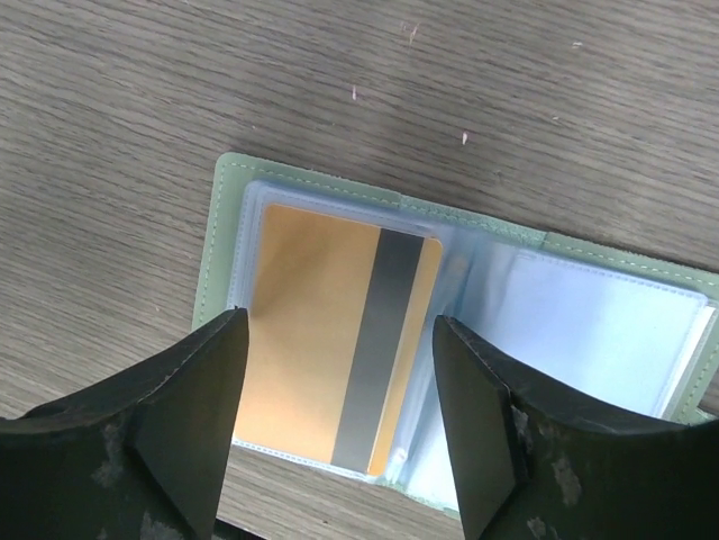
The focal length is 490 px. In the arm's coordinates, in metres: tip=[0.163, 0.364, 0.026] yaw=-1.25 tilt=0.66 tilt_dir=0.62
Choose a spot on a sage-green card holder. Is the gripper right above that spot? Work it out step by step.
Sage-green card holder: at (618, 320)
Spot straight below the gripper: (339, 320)
Offset right in the picture ~ 0.082 m
Offset up in the picture ~ 0.005 m
Picture right, in the arm's axes = (cos(yaw), sin(yaw)) = (cos(-1.25), sin(-1.25)) = (0.315, -0.949)
Picture up, in the arm's axes = (-sin(yaw), cos(yaw)) = (0.949, 0.315)
Move = offset right * picture right + offset up * picture up = 0.082 * (0.315, -0.949) + 0.005 * (0.949, 0.315) = (0.031, -0.076) m
Target = tip + move = (0.163, 0.364) + (0.031, -0.076) = (0.194, 0.288) m
Length of the move = sqrt(0.031**2 + (-0.076)**2) = 0.082 m
Lined up (within 0.02 m)? 0.082 >= 0.02, so no
